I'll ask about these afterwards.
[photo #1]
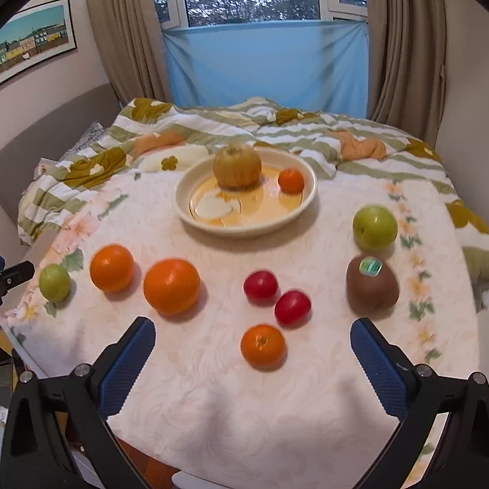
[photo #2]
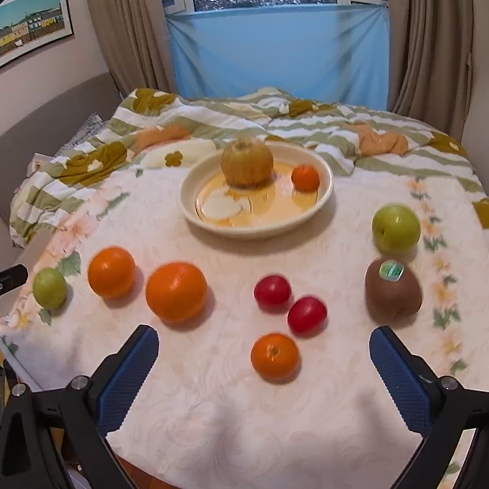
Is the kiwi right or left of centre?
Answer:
right
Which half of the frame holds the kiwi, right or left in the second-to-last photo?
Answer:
right
